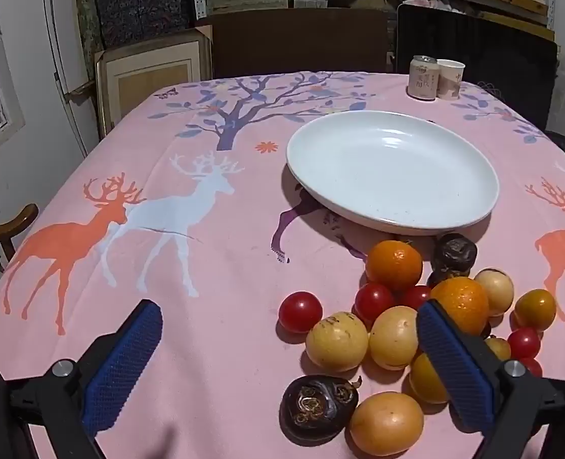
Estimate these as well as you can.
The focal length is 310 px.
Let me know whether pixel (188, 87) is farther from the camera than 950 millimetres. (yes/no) no
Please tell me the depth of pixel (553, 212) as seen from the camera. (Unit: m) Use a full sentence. From where the picture was taken, pixel (553, 212) is about 0.293 metres away.
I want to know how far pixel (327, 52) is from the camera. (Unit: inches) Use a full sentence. The estimated depth of pixel (327, 52) from the camera is 50.0 inches.
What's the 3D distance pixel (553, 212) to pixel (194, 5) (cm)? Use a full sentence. The straight-line distance between pixel (553, 212) and pixel (194, 5) is 157.6 centimetres.
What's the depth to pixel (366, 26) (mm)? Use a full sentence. From the viewpoint of this photo, pixel (366, 26) is 1178 millimetres away.
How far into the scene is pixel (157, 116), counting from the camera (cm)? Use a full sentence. Relative to the camera, pixel (157, 116) sits at a depth of 55.5 centimetres.
